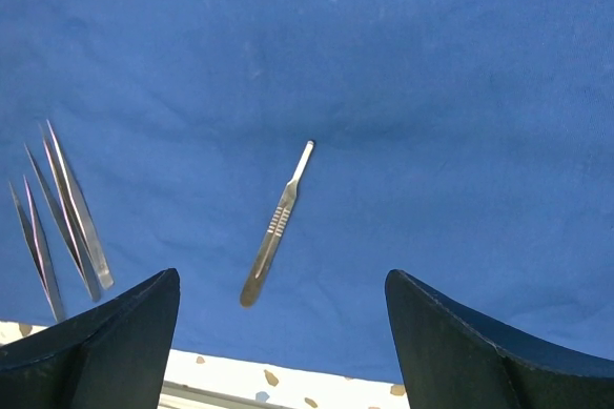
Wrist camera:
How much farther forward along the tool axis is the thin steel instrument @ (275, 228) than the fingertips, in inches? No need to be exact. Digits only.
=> 3
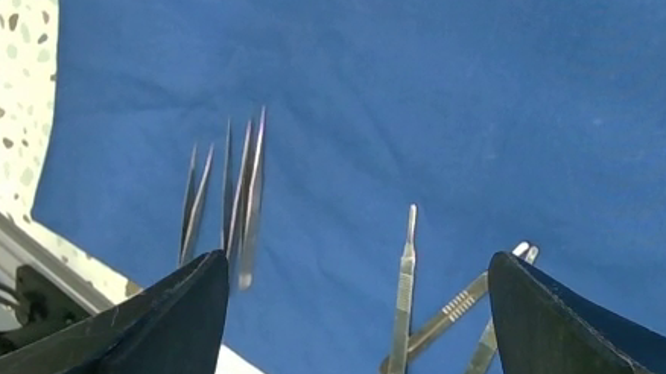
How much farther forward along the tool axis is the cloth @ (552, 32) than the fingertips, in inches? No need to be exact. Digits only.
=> 6
